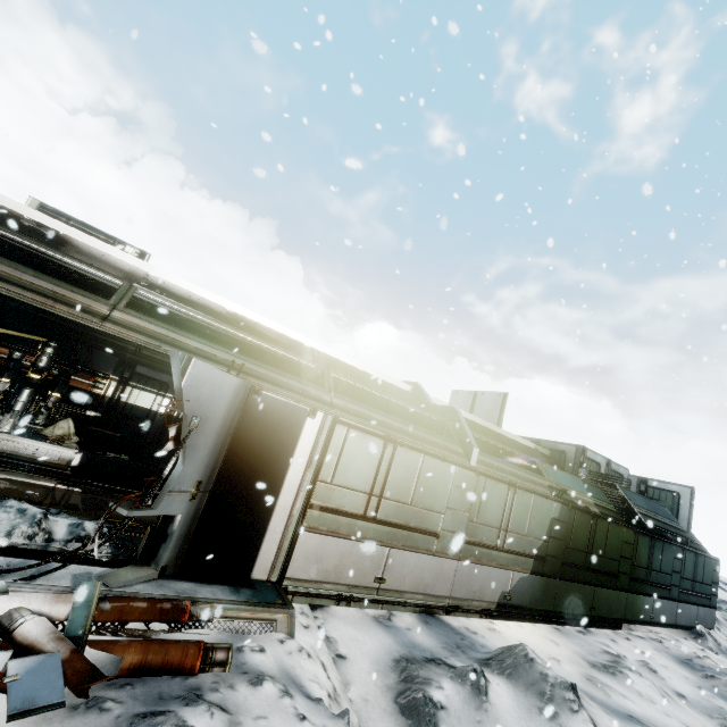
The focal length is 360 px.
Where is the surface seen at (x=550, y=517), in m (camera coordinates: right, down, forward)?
(4.60, 3.79, 8.95)

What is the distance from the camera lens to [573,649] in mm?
7773

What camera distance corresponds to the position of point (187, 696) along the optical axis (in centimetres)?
300

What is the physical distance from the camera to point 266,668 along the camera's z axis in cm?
388

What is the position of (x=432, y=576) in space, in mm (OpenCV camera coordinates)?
(1326, 4108, 7012)

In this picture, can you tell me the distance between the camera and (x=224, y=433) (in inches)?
202

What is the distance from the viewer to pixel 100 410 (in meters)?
11.3

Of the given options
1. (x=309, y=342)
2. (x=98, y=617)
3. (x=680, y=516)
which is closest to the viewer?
(x=98, y=617)

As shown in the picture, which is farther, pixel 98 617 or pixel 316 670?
pixel 316 670

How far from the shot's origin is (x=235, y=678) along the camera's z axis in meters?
3.52

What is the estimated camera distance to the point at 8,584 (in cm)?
359

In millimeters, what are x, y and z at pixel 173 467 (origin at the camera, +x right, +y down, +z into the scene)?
(-5913, 3230, 11297)

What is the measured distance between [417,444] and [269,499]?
309 centimetres

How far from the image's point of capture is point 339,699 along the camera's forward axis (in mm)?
4219

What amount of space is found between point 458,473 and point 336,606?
10.8 ft

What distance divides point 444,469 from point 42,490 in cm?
816

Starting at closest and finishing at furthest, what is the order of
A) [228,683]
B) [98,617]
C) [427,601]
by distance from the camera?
[228,683] → [98,617] → [427,601]

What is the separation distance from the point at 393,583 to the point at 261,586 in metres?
2.48

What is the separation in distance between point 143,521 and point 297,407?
15.0 ft

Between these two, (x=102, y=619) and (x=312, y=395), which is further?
(x=312, y=395)

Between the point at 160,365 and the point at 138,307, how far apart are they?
2.61 meters

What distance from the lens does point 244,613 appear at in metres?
4.61

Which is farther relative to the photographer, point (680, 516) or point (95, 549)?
point (680, 516)
